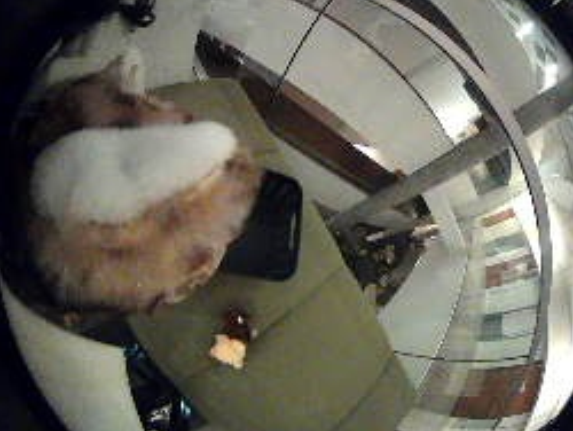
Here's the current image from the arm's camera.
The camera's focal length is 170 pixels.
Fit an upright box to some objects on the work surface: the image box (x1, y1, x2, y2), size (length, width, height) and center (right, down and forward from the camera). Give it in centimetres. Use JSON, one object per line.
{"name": "small brown orange object", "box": [211, 335, 245, 369], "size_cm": [8.7, 8.2, 8.7], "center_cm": [-16.4, 35.4, 37.2]}

